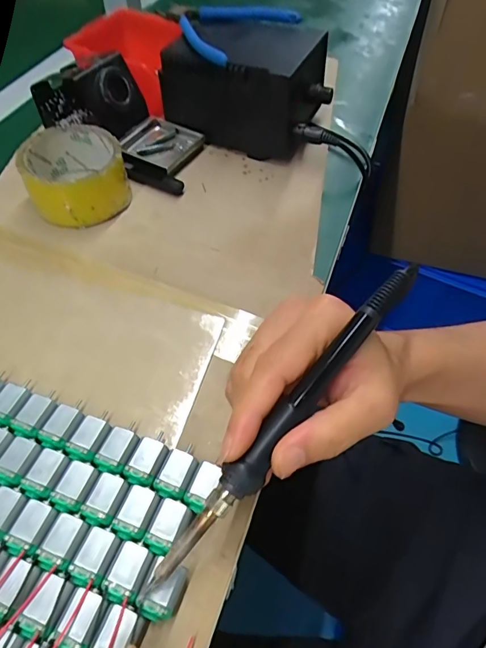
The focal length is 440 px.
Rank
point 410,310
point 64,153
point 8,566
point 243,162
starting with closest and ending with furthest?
point 8,566, point 64,153, point 243,162, point 410,310

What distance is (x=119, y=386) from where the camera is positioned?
0.298 m

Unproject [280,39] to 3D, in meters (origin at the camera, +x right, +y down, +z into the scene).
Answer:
(0.040, -0.299, 0.465)

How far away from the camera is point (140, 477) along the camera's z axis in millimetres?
252

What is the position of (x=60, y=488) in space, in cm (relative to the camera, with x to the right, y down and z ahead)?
(-10.2, 9.2, 24.7)

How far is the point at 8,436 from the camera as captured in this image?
0.862ft

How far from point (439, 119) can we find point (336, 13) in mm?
248

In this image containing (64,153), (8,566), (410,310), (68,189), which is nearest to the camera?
(8,566)

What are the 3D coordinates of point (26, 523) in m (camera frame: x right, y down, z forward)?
(-0.115, 0.106, 0.236)

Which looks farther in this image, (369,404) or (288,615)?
(288,615)

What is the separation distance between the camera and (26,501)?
0.797 feet

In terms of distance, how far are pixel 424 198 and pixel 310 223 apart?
73.2cm

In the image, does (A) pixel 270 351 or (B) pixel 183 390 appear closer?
(A) pixel 270 351

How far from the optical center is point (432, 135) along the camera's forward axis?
2.625 feet

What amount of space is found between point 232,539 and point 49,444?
4.76 inches

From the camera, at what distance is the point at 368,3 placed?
0.660 m

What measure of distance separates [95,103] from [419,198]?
812 millimetres

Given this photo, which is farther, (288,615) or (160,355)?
(288,615)

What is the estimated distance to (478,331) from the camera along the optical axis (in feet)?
1.077

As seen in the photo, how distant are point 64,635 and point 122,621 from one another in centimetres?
2.7

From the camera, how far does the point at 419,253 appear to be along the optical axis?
1185 mm

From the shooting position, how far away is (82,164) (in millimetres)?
421

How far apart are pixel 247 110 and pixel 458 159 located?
0.609 metres
